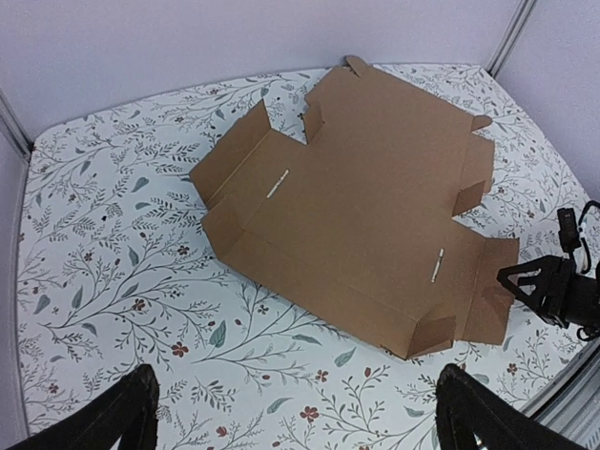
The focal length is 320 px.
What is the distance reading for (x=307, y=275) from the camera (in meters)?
0.399

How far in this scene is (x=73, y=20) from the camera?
0.352 m

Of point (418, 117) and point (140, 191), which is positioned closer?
point (140, 191)

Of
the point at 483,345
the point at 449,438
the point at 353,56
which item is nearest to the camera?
the point at 449,438

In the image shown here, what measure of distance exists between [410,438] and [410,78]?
2.242ft

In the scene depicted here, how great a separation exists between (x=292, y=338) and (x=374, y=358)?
10.0 cm

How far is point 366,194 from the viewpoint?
0.472 m

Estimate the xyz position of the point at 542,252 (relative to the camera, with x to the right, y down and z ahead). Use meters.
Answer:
(0.423, 0.049, 0.458)

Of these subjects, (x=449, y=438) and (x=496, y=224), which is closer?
(x=449, y=438)

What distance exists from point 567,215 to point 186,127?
1.900 feet

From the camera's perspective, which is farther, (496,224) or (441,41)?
(441,41)

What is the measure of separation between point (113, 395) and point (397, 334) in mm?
358

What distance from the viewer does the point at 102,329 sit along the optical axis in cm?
33.3

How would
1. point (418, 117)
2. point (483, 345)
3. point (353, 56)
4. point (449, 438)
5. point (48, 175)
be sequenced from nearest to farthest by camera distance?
1. point (449, 438)
2. point (483, 345)
3. point (48, 175)
4. point (418, 117)
5. point (353, 56)

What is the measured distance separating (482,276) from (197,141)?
48.0 cm

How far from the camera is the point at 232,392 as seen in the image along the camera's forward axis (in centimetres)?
32.1

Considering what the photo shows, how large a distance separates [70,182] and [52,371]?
291mm

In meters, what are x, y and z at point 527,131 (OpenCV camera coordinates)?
(0.547, -0.224, 0.630)

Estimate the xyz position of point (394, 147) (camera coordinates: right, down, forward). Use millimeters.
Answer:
(161, -132, 528)

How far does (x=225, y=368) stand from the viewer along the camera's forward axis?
1.094 ft

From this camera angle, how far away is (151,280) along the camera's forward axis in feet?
1.224

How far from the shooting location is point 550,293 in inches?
11.03

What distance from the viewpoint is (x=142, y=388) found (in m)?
0.082
